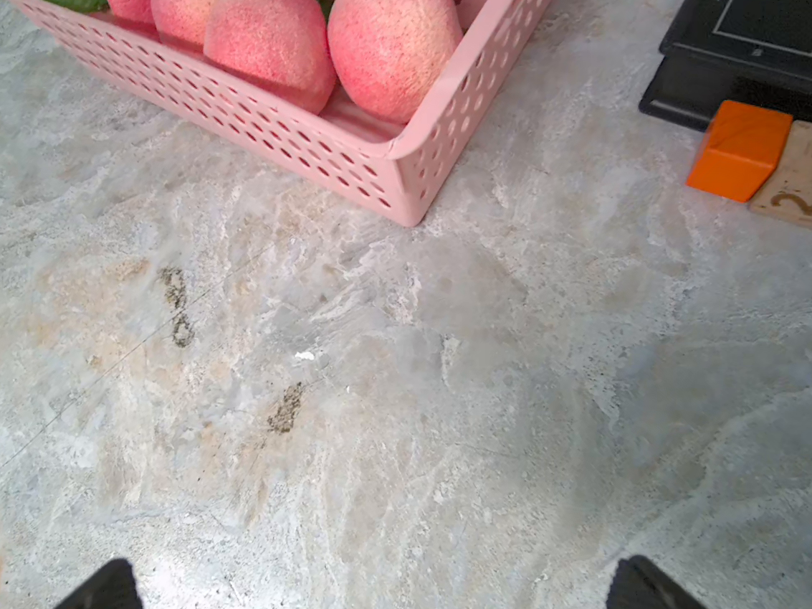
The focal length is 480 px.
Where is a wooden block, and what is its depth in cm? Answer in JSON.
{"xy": [809, 189], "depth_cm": 21.2}
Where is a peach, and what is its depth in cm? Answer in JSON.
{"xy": [264, 31], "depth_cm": 25.6}
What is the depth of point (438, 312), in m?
0.260
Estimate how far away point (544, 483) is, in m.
0.224
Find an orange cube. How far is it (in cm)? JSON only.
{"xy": [747, 132], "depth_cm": 22.3}
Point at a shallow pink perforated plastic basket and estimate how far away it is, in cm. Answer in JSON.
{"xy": [375, 162], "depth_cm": 22.2}
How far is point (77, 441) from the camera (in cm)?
29.2
